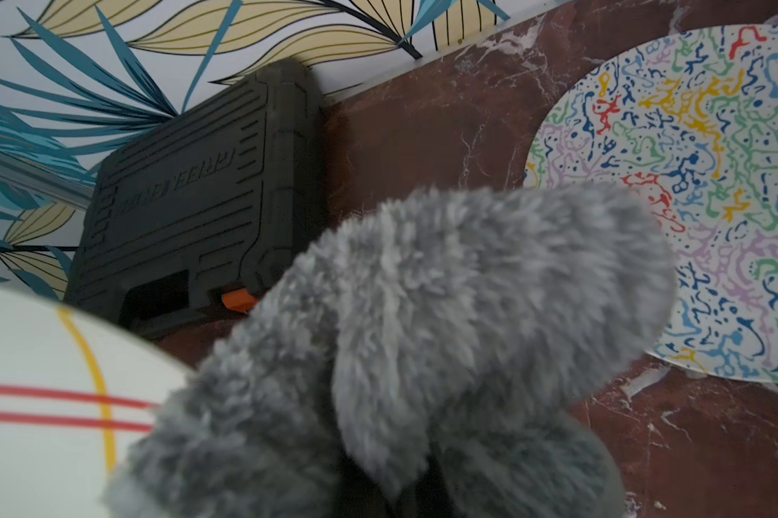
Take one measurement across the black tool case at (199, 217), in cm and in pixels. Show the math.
Actual span ≈ 37.3 cm
Endpoints: (66, 293), (321, 148)
Apparent span = sqrt((321 - 66)^2 + (293 - 148)^2) = 293 px
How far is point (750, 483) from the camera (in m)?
0.213
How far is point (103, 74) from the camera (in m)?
0.471
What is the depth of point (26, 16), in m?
0.403
